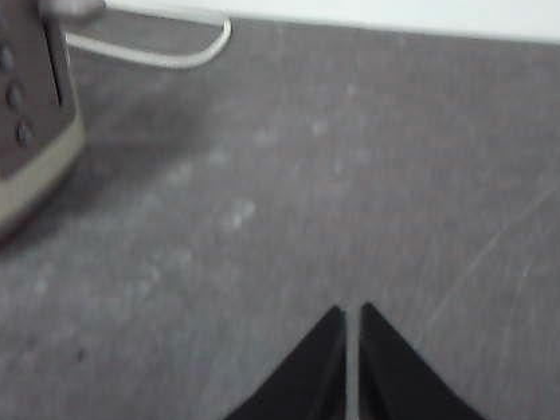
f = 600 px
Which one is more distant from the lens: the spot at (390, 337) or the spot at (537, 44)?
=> The spot at (537, 44).
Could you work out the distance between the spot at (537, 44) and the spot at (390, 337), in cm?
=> 65.7 cm.
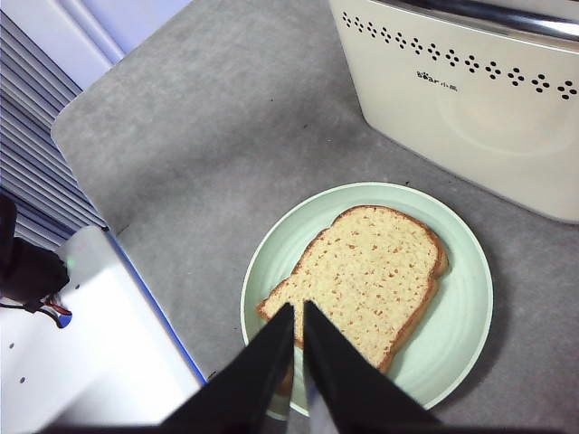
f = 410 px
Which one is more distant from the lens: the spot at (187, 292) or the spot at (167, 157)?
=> The spot at (167, 157).
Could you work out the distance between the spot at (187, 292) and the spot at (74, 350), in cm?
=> 14.5 cm.
